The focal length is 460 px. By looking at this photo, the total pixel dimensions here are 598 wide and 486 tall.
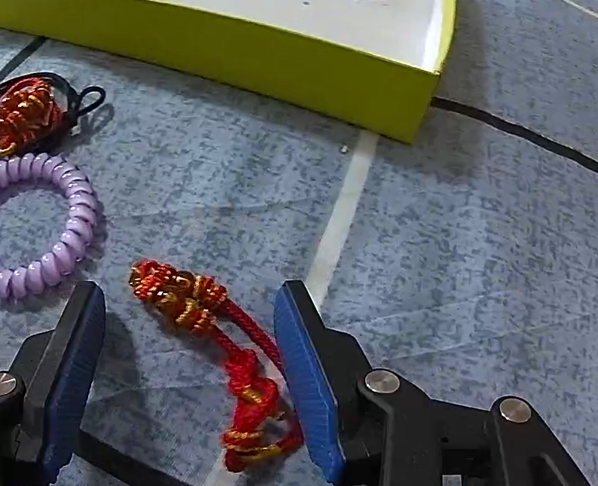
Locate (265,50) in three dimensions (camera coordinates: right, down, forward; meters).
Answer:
(-0.010, -0.065, 0.149)

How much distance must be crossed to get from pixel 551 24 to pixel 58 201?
0.284m

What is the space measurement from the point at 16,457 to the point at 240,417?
0.193ft

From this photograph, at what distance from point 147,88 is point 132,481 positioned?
0.457ft

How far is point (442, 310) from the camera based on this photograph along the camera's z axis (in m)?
0.135

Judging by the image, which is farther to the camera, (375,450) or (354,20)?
(354,20)

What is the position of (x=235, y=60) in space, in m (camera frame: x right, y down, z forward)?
(-0.021, -0.066, 0.157)

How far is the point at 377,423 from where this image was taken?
80 millimetres

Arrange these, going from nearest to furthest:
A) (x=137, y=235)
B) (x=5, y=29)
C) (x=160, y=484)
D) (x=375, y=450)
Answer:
1. (x=375, y=450)
2. (x=160, y=484)
3. (x=137, y=235)
4. (x=5, y=29)

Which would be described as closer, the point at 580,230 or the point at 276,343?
the point at 276,343

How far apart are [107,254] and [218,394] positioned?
5.4 centimetres

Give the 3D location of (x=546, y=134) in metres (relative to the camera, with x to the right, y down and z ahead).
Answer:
(0.112, -0.042, 0.180)

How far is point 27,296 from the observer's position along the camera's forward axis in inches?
4.66

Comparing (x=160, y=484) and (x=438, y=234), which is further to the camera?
(x=438, y=234)

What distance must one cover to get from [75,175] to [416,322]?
0.115m

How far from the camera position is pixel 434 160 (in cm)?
16.4

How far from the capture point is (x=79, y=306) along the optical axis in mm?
99

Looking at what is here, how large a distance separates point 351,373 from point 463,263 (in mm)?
71

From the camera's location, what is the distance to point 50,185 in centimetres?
13.9

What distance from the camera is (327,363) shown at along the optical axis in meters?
0.091

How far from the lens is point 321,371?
89 mm

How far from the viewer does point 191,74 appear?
172 millimetres

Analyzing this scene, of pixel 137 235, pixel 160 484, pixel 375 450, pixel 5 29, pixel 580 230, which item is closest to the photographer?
pixel 375 450
